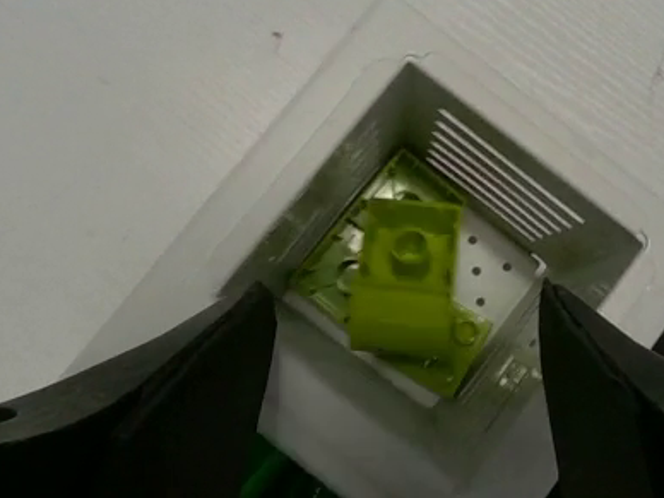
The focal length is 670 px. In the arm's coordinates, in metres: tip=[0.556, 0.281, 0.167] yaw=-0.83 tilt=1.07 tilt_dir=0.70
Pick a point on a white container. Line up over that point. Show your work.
White container: at (384, 445)
Going straight down, the gripper lands at: (396, 320)
Error right in the image ~ -0.005 m
Error up in the image ~ -0.033 m
Image right, in the arm's axes = (cos(yaw), sin(yaw)) = (cos(-0.83), sin(-0.83)) = (0.675, -0.738)
Image up, in the arm's axes = (-sin(yaw), cos(yaw)) = (0.738, 0.675)
Move = error right * image right + error up * image up = -0.005 * (0.675, -0.738) + (-0.033) * (0.738, 0.675) = (-0.028, -0.019) m
New position = tip + move = (0.556, 0.281) + (-0.028, -0.019) = (0.528, 0.262) m
Distance to move = sqrt((-0.028)**2 + (-0.019)**2) = 0.034 m
Lined up before moving (within 0.02 m)? 0.034 >= 0.02, so no
